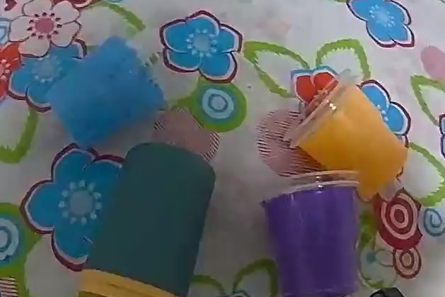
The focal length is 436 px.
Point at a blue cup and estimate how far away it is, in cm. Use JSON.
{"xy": [106, 91], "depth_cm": 29.8}
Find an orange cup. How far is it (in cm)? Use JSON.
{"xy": [354, 136], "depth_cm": 29.9}
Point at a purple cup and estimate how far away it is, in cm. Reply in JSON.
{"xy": [311, 236], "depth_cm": 26.4}
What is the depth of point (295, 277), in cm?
26.8
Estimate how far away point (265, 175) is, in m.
0.343
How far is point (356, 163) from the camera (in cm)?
30.5
